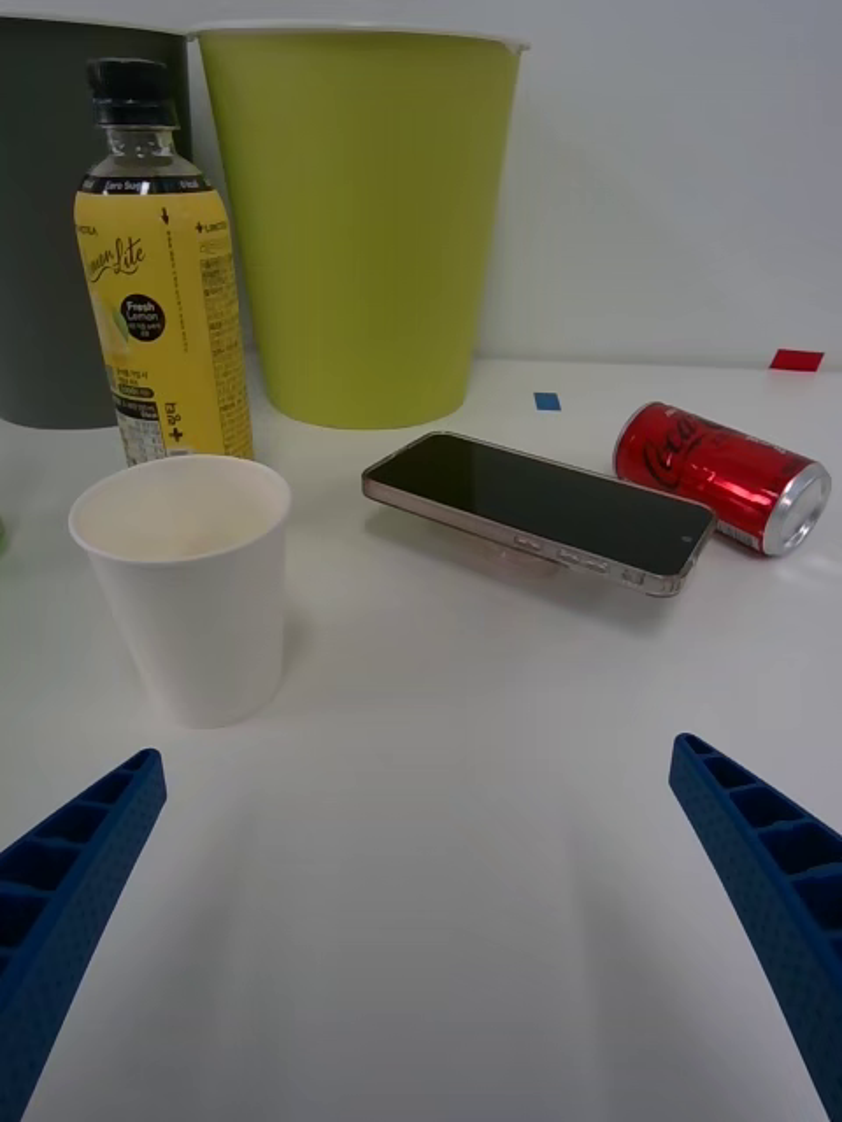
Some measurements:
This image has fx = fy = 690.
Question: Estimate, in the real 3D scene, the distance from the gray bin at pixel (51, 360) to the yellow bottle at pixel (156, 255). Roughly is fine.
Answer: approximately 0.21 m

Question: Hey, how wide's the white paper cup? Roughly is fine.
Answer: approximately 0.06 m

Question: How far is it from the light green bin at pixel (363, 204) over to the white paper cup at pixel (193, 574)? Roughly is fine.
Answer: approximately 0.29 m

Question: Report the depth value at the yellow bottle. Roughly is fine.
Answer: approximately 0.28 m

